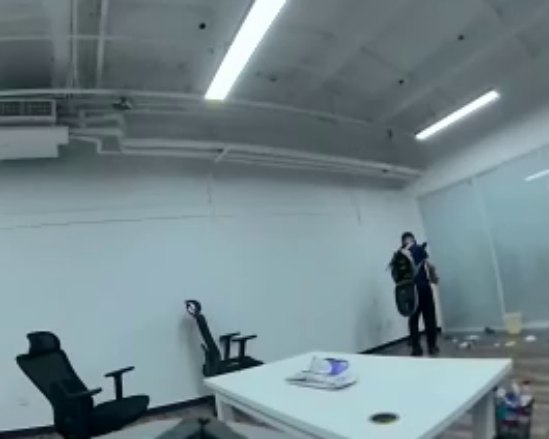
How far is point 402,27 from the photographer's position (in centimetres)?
333.1

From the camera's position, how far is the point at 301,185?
4.368m

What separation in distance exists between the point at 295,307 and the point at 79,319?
2425 mm

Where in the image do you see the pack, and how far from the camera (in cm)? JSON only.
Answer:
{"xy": [324, 371], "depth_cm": 89.2}

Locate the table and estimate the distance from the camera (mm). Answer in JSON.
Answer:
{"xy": [409, 406], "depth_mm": 601}

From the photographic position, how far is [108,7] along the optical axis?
219.2 centimetres

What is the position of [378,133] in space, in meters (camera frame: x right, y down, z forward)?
(1.609, -1.334, 4.909)

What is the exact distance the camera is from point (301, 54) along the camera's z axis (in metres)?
3.544

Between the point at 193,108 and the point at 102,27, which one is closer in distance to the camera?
the point at 102,27

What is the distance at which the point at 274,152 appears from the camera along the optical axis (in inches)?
142.02

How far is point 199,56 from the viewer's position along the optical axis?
3.117 metres

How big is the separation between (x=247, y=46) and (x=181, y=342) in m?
2.690

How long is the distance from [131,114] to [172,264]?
5.652 feet

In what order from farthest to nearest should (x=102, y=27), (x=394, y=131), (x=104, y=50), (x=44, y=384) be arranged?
(x=394, y=131)
(x=104, y=50)
(x=102, y=27)
(x=44, y=384)

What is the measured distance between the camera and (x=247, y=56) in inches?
86.68

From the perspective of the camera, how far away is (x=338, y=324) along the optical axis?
3.945 metres

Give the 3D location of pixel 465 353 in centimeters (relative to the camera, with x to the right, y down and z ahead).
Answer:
(226.2, 143.8, 327.3)

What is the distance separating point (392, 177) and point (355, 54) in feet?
7.205

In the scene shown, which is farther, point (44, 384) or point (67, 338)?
point (67, 338)
